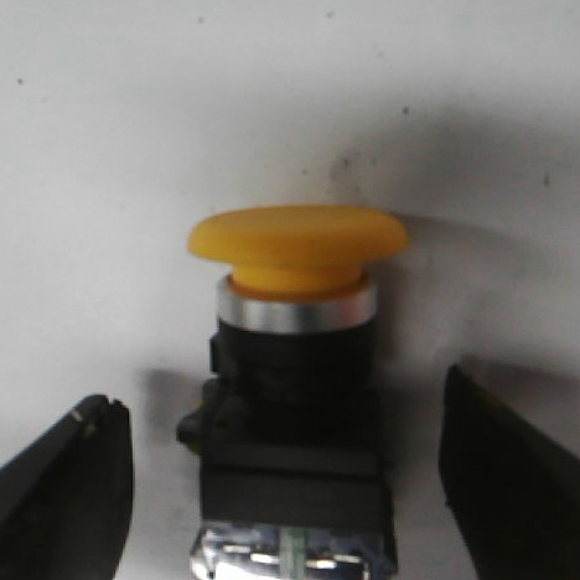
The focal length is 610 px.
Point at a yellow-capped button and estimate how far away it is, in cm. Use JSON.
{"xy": [307, 250], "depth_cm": 9.3}
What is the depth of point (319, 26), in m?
0.121
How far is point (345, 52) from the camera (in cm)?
12.1
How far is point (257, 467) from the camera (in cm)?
10.7
